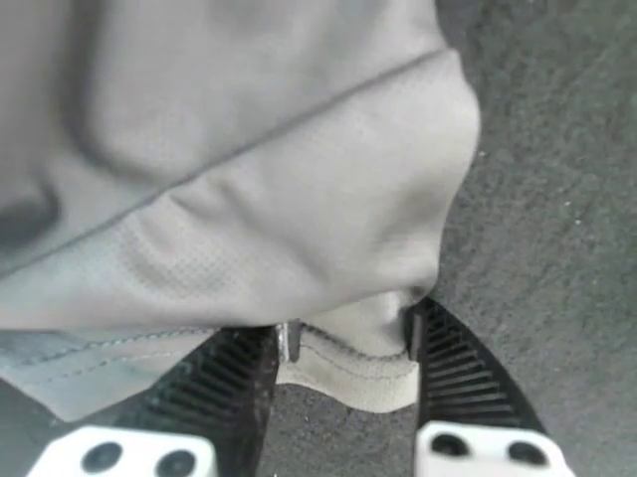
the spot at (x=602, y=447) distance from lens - 14cm
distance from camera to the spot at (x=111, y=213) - 11cm
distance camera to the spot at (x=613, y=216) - 10cm
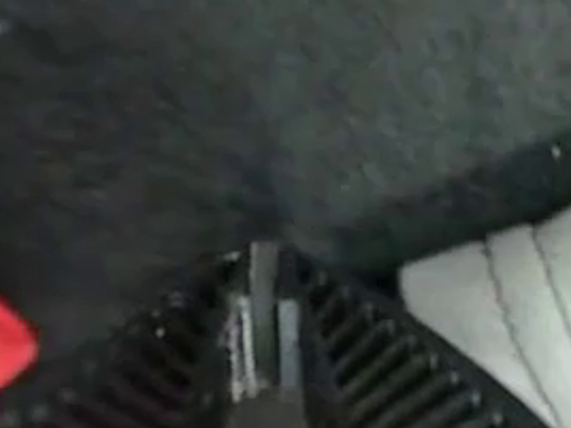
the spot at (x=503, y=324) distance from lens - 13cm
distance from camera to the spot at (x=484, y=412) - 10cm
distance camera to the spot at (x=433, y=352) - 10cm
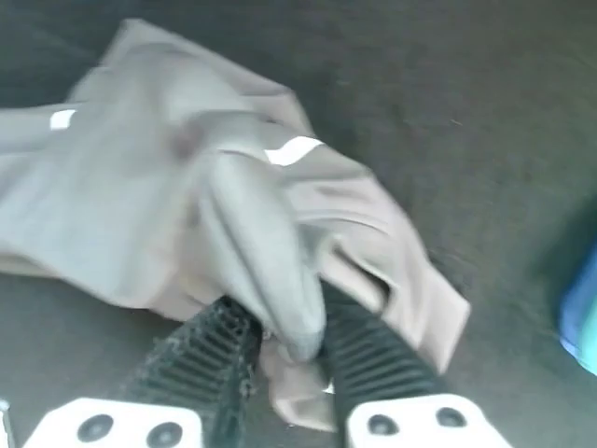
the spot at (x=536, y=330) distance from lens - 23cm
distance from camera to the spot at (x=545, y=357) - 24cm
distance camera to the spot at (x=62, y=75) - 21cm
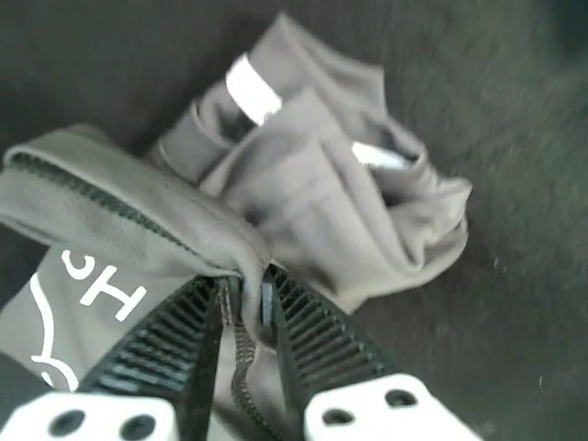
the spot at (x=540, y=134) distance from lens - 15cm
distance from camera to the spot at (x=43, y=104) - 16cm
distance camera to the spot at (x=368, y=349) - 9cm
